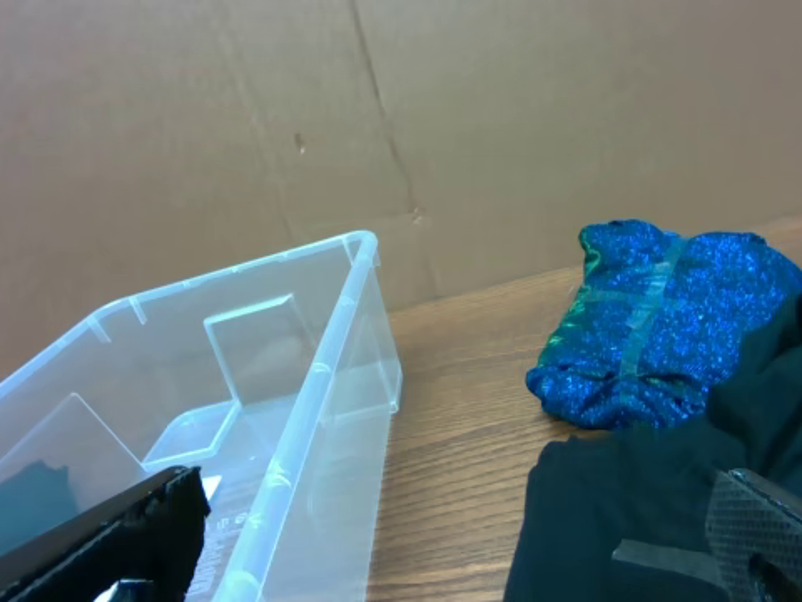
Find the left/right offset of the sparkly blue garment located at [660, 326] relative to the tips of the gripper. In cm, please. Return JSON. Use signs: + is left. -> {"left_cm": -14.2}
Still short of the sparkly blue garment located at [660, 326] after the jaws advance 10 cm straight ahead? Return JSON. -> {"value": true}
